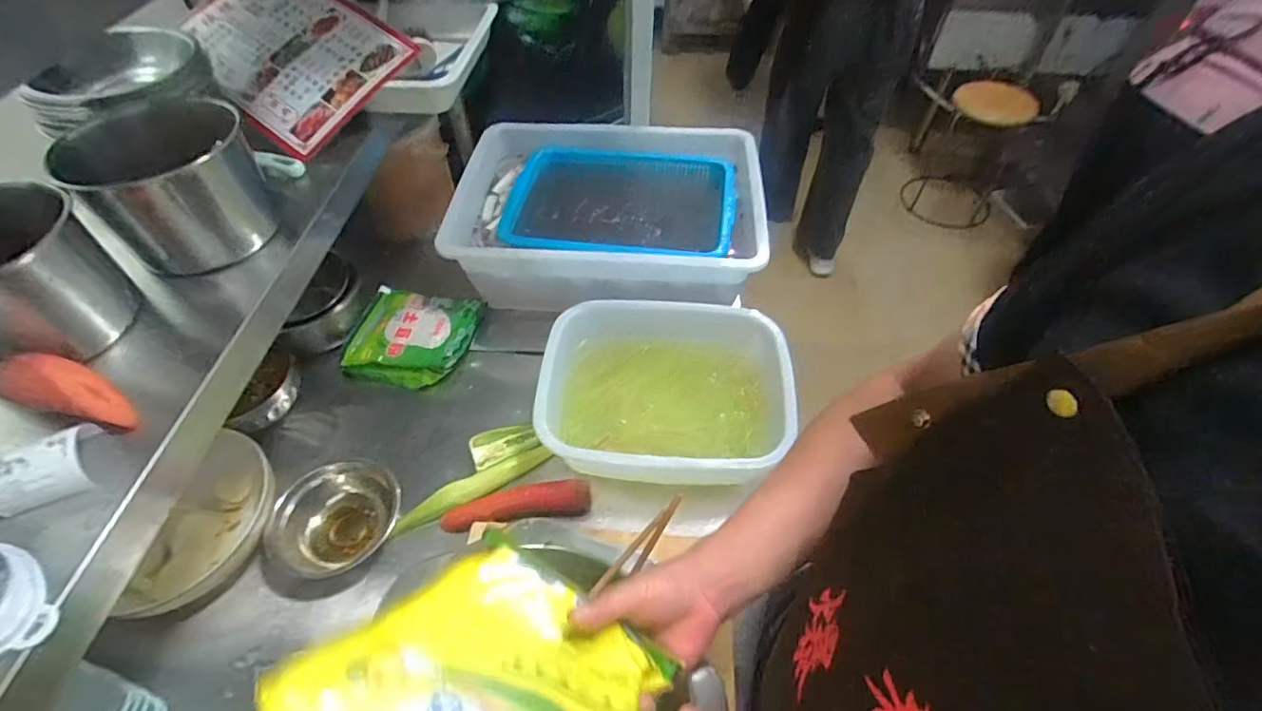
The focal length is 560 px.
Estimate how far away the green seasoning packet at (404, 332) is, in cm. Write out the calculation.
Endpoints: (357, 327), (468, 351)
Real span ≈ 18.2 cm
Apparent span = √((468 − 357)² + (351 − 327)²) = 114 px
Depth = focal length × real span / apparent span = 560 × 18.2 / 114 = 89.4 cm
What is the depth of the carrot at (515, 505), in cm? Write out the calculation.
Endpoints: (441, 518), (591, 497)
Real span ≈ 19.3 cm
Apparent span = √((591 − 441)² + (518 − 497)²) = 151 px
Depth = focal length × real span / apparent span = 560 × 19.3 / 151 = 71.6 cm
